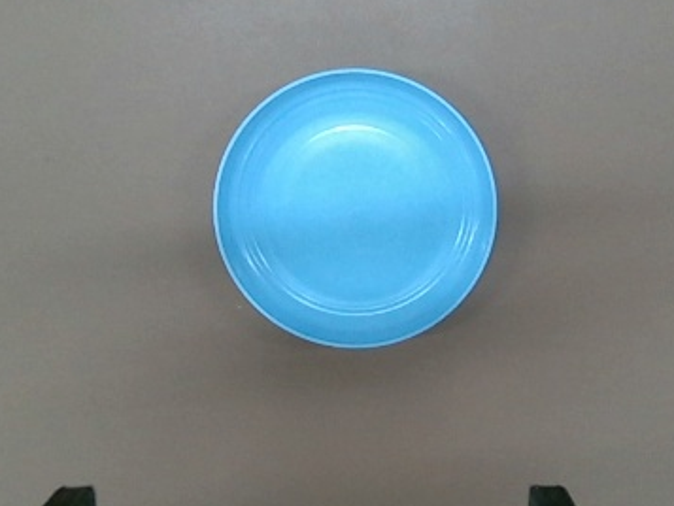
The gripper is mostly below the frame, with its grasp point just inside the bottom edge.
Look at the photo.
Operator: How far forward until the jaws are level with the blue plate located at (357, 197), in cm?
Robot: 36.3
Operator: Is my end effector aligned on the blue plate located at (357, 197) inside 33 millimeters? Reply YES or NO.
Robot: NO.
